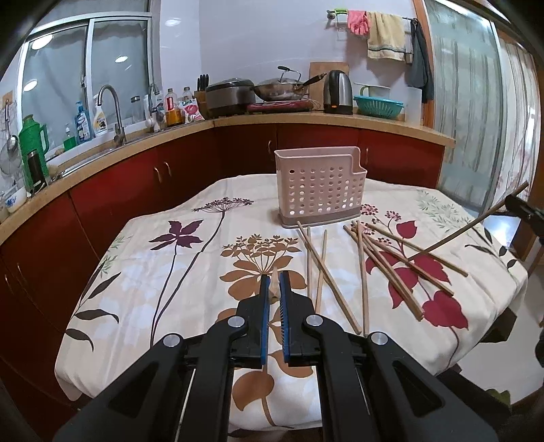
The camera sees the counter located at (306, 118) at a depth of 0.764m.
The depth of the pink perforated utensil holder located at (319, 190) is 0.381m.
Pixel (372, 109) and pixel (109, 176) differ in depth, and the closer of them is pixel (109, 176).
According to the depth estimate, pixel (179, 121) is 1.105m from the camera.
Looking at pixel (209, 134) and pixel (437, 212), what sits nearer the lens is pixel (437, 212).
